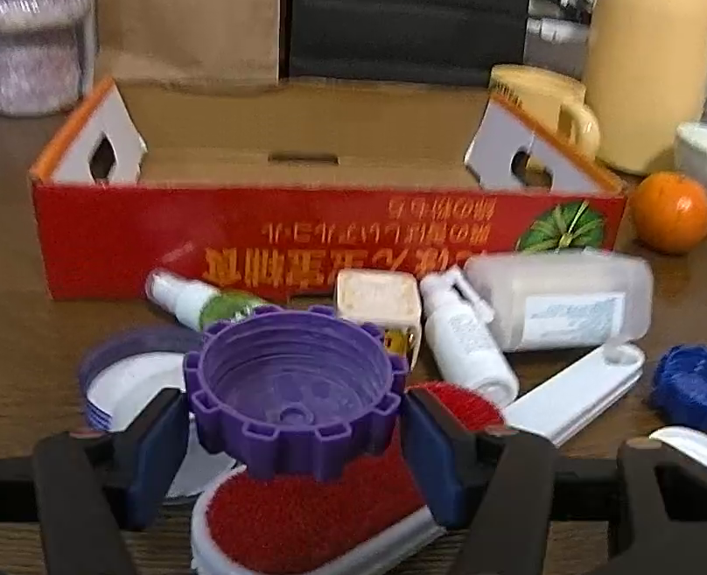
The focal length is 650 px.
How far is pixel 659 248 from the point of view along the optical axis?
1.503 feet

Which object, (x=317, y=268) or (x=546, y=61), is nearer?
(x=317, y=268)

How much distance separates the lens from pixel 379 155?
558 millimetres

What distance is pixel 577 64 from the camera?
0.68 m

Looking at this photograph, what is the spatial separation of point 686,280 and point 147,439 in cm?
42.4

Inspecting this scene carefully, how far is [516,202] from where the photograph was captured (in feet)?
1.13

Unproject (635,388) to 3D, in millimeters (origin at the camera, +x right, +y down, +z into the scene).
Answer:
(148, 54, 317)

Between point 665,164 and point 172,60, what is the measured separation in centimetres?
53.1

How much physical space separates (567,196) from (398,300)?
119 mm

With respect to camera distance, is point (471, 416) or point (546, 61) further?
point (546, 61)

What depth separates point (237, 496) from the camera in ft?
0.66

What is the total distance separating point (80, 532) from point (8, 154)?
544 millimetres

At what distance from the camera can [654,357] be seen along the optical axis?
0.34 metres

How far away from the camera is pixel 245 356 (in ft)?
0.54

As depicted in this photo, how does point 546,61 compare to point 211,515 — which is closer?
point 211,515

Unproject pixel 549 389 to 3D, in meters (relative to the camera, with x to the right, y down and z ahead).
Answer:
(0.088, 0.046, 0.281)

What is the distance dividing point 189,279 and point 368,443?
219 mm

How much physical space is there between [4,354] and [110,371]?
0.07 m

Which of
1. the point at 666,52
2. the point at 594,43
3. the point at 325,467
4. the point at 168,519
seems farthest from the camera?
the point at 594,43

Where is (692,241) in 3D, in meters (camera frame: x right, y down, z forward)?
(0.256, -0.030, 0.445)

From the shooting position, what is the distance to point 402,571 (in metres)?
0.21

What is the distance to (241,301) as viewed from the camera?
29.9 cm

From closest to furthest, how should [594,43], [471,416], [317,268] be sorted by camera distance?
1. [471,416]
2. [317,268]
3. [594,43]
